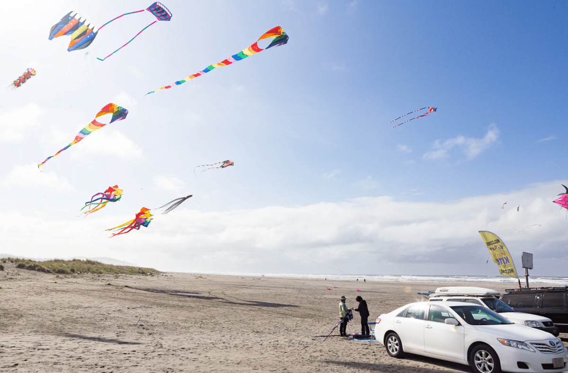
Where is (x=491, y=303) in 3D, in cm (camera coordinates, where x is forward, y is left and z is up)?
(1165, -710, -402)

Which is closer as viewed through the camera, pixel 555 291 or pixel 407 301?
pixel 555 291

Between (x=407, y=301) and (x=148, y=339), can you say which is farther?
(x=407, y=301)

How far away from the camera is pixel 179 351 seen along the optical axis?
32.8 ft

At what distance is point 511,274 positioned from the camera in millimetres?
16906

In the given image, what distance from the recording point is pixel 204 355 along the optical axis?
9648 millimetres

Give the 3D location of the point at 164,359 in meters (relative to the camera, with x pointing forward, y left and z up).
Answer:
(9.01, 3.17, -4.60)

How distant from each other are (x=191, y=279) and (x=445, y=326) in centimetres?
4505

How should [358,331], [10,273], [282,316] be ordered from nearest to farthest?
[358,331] < [282,316] < [10,273]

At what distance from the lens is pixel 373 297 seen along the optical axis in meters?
31.6

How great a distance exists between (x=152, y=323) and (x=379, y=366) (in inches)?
403

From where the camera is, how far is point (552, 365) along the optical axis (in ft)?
23.5

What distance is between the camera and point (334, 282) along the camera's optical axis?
6291cm

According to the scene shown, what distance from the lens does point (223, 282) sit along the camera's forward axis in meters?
48.2

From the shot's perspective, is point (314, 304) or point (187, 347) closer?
point (187, 347)

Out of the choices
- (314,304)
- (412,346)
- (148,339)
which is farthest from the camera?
(314,304)

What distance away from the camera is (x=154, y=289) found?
2903 centimetres

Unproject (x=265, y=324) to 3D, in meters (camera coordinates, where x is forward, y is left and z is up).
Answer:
(15.59, 0.84, -6.33)

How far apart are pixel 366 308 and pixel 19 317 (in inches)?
544

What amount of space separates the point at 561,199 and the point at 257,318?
707 inches

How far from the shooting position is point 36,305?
16734mm

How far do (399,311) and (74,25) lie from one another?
16.2 metres

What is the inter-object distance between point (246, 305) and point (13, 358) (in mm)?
15118
